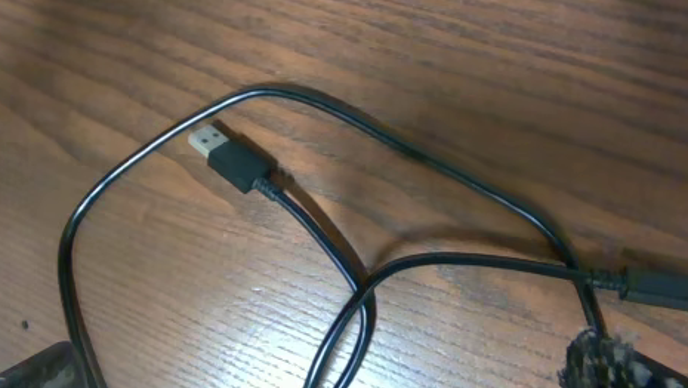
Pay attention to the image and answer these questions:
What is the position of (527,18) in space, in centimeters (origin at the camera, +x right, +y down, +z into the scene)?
(6.5, -6.2, 17.6)

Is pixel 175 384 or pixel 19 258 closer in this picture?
pixel 175 384

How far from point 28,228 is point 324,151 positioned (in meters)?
0.14

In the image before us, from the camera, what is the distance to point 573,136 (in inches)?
6.68

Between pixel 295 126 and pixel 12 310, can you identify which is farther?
pixel 12 310

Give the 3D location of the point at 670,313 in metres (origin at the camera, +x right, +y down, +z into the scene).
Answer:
(0.105, 0.039, 0.159)

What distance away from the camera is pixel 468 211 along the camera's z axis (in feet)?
0.57

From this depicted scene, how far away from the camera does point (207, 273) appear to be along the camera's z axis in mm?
193

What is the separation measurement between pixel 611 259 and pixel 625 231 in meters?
0.01

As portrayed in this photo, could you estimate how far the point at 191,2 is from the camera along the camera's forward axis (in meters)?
0.20

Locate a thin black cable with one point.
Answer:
(441,168)

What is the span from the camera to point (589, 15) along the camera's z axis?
17.3 cm

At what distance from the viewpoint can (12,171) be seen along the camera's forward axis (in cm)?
21.7

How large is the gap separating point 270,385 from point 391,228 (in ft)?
0.25

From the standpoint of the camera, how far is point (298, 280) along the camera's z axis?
7.27 inches

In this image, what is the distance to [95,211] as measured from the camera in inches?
8.12

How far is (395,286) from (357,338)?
2.4 centimetres

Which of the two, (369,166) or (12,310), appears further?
(12,310)
